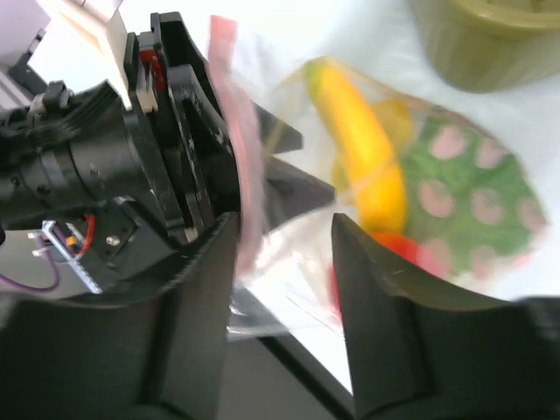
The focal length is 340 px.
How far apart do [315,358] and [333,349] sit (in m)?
0.023

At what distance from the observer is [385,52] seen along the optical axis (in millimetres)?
412

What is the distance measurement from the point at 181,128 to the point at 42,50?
1.814 ft

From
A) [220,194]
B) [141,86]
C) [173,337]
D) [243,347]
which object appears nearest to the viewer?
[173,337]

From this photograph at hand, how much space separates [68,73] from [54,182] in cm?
46.0

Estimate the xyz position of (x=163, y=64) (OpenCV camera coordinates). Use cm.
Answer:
(-6.4, -7.1, 16.5)

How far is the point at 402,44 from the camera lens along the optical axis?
405 mm

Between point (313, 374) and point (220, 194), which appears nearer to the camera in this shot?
point (220, 194)

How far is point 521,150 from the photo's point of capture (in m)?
0.355

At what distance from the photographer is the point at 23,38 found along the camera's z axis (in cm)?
53.0

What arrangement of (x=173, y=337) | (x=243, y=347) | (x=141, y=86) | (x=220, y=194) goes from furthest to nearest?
(x=243, y=347), (x=220, y=194), (x=141, y=86), (x=173, y=337)

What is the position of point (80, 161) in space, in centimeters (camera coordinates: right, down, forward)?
(-10.7, -2.5, 17.0)

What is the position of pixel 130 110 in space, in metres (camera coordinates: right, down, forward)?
(-0.074, -0.045, 0.154)

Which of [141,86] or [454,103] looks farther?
[454,103]

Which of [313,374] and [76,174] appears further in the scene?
[313,374]

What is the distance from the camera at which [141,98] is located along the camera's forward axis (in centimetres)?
15.4

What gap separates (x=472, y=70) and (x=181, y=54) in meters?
0.259

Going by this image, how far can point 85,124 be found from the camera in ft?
0.545

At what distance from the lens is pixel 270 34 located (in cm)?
45.8

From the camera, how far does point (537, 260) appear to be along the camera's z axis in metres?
0.339

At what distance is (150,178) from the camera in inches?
6.70

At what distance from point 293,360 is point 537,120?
0.360 meters

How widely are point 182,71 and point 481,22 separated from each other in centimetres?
21.1
